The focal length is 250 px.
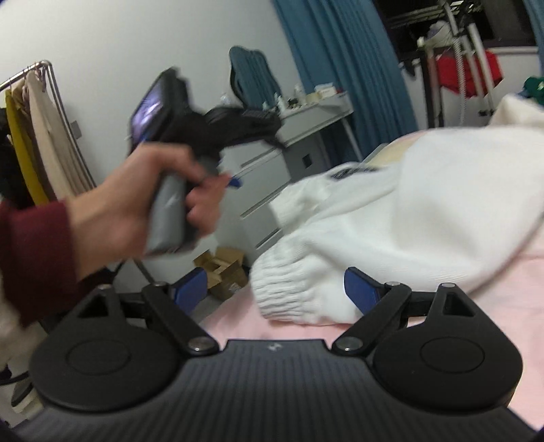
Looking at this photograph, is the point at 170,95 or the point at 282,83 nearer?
the point at 170,95

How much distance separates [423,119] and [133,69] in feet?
6.69

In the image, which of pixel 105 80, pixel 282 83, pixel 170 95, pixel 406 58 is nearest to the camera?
pixel 170 95

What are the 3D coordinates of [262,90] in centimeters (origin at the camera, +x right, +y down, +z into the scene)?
(-12.1, -101.7, 189.6)

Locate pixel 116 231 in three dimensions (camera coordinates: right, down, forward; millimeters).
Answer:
(-139, 14, 188)

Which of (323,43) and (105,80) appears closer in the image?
(105,80)

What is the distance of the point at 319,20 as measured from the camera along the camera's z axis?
1.63 meters

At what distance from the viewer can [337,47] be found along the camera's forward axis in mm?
1706

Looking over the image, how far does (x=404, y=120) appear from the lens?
1.68 metres

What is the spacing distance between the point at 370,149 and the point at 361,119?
0.860ft

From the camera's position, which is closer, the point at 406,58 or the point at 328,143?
the point at 406,58

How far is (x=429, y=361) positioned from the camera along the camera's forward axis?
0.148 ft

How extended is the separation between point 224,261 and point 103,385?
1.53 m

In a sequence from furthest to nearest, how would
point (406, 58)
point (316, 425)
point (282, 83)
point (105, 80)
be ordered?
point (282, 83)
point (406, 58)
point (105, 80)
point (316, 425)

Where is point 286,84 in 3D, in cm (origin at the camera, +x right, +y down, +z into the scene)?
(7.1, -115.6, 203.1)

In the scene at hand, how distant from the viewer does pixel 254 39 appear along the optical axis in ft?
5.80

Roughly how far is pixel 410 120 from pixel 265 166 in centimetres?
123.3

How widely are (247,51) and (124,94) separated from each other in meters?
1.06

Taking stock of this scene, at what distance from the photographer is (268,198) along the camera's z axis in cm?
135.7

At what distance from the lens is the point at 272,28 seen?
6.153 feet

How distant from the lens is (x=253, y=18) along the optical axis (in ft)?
5.67

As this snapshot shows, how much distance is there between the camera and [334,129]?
2.10 metres

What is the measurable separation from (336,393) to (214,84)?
1867 millimetres
